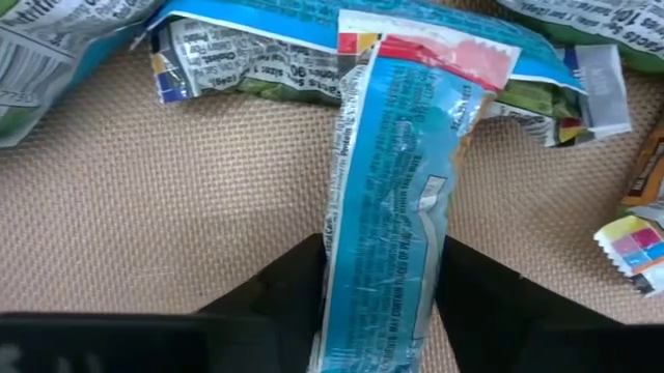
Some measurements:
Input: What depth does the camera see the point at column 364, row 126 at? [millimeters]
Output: Approx. 77 mm.
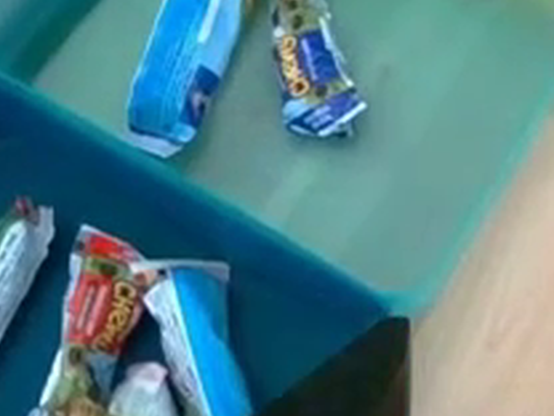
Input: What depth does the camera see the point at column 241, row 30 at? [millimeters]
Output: Approx. 441 mm.
